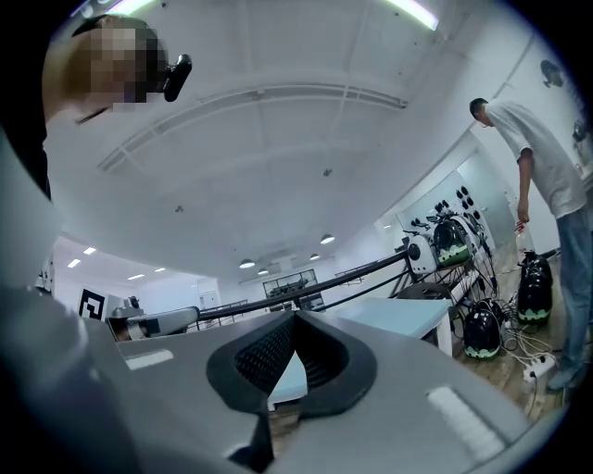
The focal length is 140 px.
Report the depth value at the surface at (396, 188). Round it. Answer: It's about 2.9 metres away.
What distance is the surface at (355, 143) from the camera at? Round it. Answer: About 2.9 metres from the camera.
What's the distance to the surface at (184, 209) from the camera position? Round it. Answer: Roughly 3.0 metres.
